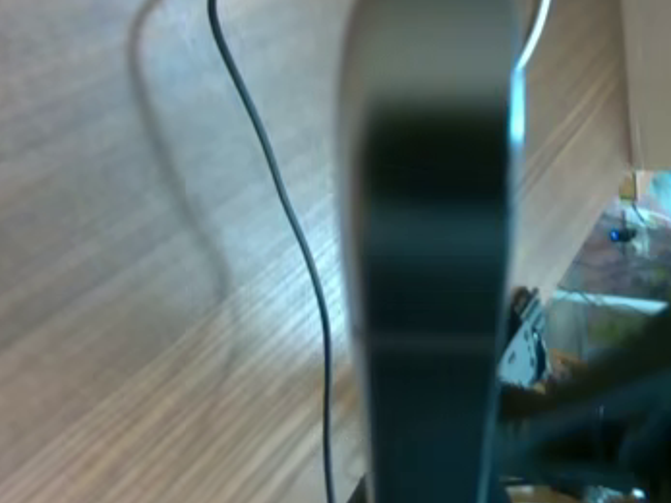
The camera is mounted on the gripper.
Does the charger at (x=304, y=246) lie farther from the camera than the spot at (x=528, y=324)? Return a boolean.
False
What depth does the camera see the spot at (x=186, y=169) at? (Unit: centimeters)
That's 32.7 cm.
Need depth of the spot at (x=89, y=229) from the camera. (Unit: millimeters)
Roughly 294 mm from the viewpoint.
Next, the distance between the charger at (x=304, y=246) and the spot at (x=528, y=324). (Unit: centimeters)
30.8 cm or so.
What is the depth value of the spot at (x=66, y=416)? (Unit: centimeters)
The camera is 29.5 cm from the spot at (x=66, y=416).
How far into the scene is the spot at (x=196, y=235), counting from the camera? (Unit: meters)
It's about 0.335 m away.
